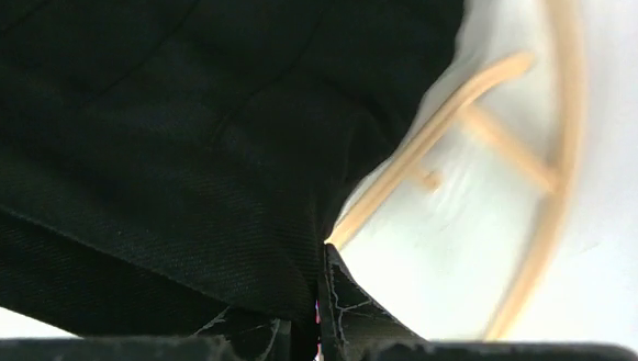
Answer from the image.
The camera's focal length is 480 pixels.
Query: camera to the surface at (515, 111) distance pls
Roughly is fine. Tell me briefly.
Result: The camera sees the surface at (515, 111) at a depth of 22 centimeters.
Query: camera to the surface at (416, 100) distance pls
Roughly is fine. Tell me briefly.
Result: The camera sees the surface at (416, 100) at a depth of 22 centimeters.
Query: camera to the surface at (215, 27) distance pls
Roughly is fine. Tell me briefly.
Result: The camera sees the surface at (215, 27) at a depth of 21 centimeters.
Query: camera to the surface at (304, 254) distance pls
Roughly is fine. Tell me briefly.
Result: The camera sees the surface at (304, 254) at a depth of 13 centimeters.
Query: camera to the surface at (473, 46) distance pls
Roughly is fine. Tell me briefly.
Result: The camera sees the surface at (473, 46) at a depth of 22 centimeters.
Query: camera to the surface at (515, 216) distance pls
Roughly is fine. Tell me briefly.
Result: The camera sees the surface at (515, 216) at a depth of 23 centimeters.
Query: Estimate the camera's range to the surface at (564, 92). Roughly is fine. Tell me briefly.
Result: The range from the camera to the surface at (564, 92) is 22 centimeters.
